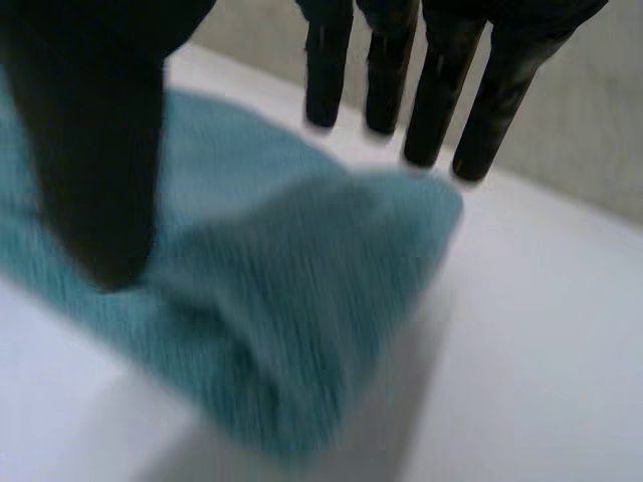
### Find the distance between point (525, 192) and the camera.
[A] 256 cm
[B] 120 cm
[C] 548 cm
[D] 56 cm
D

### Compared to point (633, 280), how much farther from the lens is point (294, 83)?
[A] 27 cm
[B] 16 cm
A

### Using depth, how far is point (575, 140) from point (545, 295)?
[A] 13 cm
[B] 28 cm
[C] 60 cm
B

